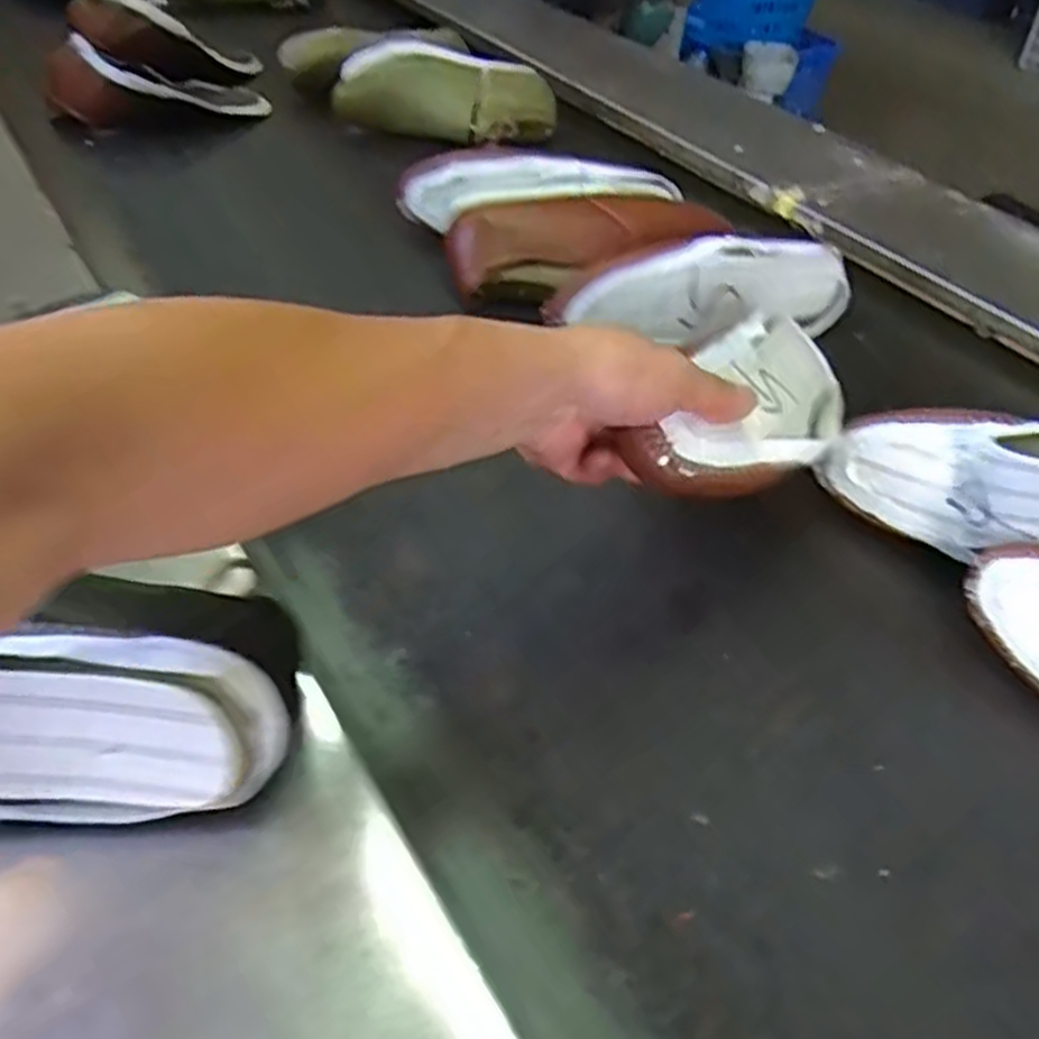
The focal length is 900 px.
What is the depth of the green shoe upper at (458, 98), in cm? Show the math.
Opposite edges: (339, 72), (556, 117)
Actual size ≈ 27.4 cm
Apparent size = √((556 - 339)² + (117 - 72)²) = 222 px
Depth = focal length × actual size / apparent size = 900 × 27.4 / 222 = 111.1 cm
